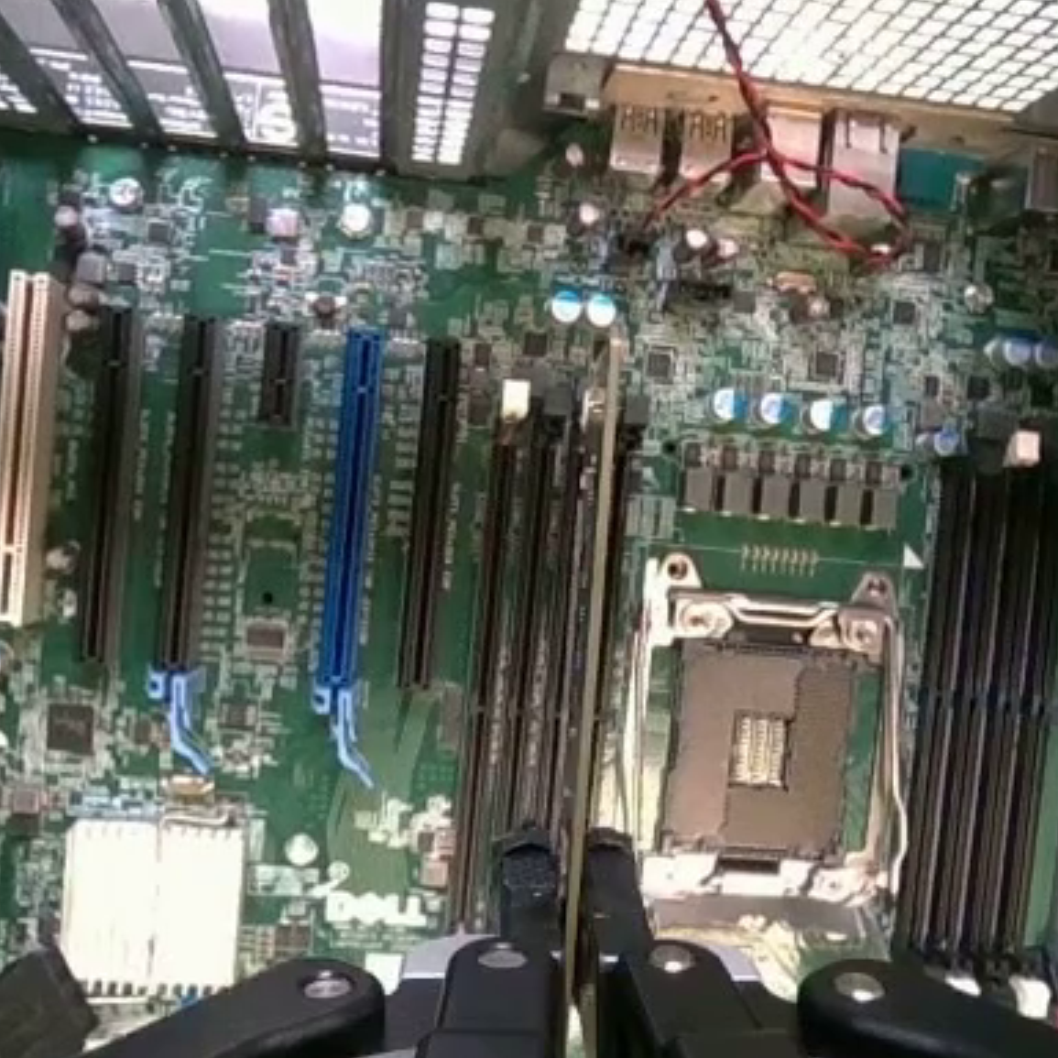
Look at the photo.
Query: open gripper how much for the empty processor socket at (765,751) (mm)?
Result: Close to 48 millimeters.
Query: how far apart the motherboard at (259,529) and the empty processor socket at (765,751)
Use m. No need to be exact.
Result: Around 0.15 meters.
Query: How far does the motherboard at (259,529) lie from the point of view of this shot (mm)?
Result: 281 millimeters from the camera.
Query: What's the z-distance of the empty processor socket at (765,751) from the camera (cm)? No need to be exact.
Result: 29 centimeters from the camera.
